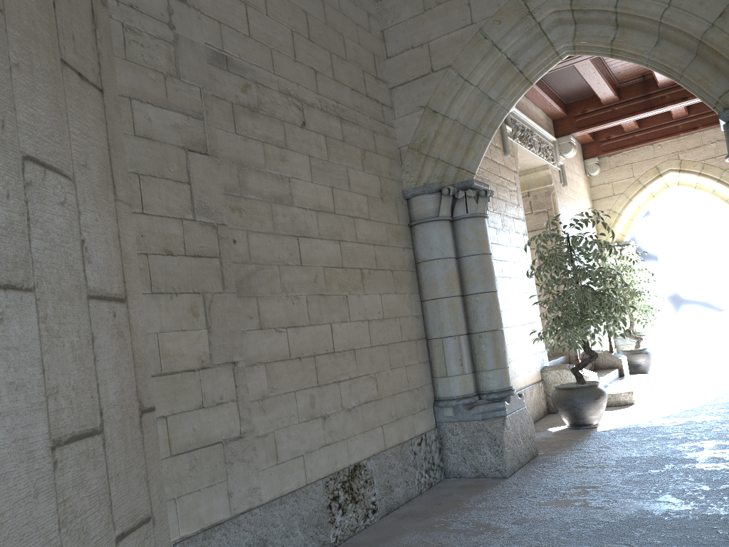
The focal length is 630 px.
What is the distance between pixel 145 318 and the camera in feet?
6.84

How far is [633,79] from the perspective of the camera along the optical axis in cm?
700

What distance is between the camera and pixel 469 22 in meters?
3.61

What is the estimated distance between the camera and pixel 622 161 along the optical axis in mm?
8623

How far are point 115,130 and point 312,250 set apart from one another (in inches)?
43.5

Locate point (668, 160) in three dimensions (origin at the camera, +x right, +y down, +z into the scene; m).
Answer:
(4.01, -1.88, 8.33)

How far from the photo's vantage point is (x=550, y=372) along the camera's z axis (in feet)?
18.3

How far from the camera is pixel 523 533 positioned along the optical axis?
2.58 metres

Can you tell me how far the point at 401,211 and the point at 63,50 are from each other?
2289mm

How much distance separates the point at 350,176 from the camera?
3.34 meters

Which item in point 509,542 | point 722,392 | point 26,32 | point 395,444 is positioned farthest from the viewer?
point 722,392

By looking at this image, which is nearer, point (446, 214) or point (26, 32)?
point (26, 32)

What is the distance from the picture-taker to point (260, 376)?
8.26 ft

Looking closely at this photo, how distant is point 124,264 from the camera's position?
1.99 m

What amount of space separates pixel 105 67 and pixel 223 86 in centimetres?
61

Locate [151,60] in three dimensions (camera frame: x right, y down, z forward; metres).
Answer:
(-0.77, -0.87, 2.27)

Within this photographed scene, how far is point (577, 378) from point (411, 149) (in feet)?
7.33

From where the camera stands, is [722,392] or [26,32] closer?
[26,32]

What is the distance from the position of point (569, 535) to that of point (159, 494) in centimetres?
156

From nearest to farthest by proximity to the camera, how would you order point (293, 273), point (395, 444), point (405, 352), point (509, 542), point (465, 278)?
point (509, 542) → point (293, 273) → point (395, 444) → point (405, 352) → point (465, 278)

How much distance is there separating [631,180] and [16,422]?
866cm

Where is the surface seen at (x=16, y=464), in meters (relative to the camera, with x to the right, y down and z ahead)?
(-0.73, 0.34, 1.32)
